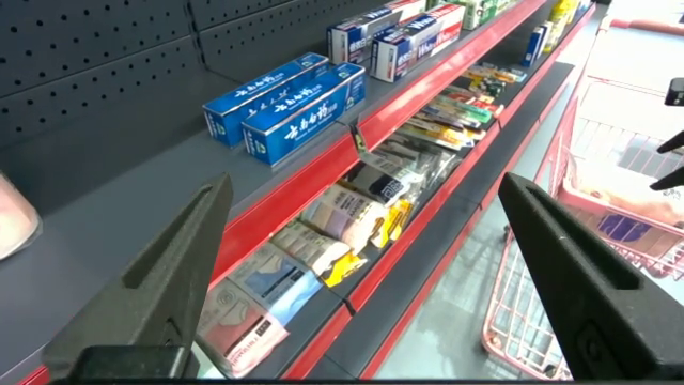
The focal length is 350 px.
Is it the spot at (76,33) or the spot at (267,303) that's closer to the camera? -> the spot at (76,33)
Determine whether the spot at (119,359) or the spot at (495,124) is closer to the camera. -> the spot at (119,359)
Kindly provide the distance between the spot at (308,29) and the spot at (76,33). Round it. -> around 0.43m
